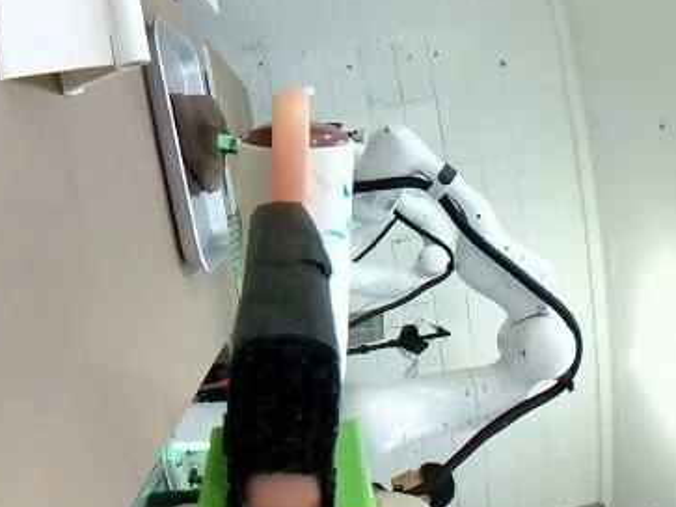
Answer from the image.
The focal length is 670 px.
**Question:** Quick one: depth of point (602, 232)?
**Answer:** It's about 13.4 feet away.

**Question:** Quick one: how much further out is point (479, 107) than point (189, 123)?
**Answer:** Roughly 11.1 feet farther from the camera.

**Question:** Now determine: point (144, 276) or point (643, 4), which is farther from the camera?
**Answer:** My answer is point (643, 4).

